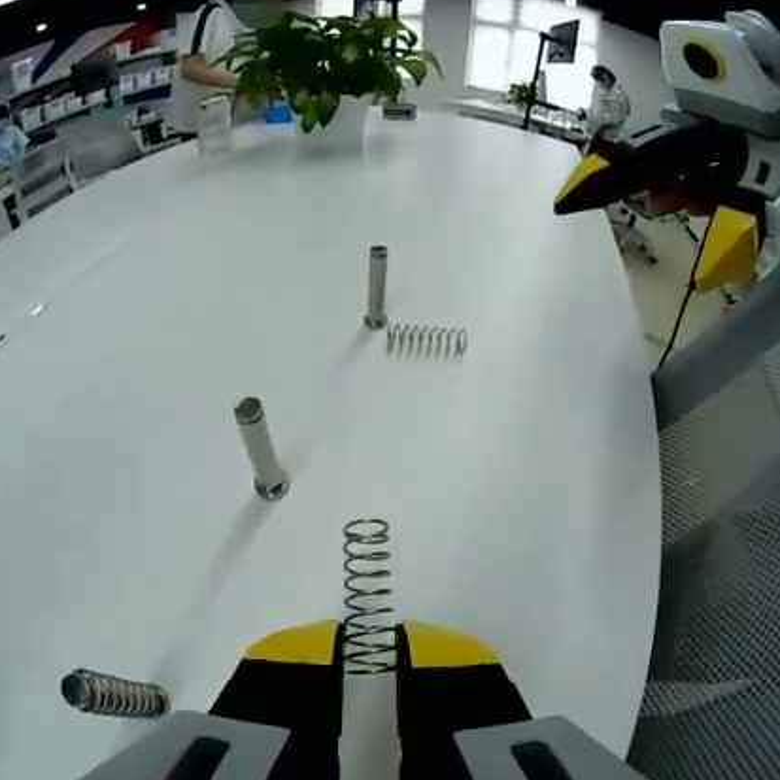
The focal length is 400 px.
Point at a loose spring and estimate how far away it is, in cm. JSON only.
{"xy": [429, 340], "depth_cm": 26.7}
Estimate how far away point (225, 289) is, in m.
0.303
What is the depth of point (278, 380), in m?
0.239
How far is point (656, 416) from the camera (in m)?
0.269
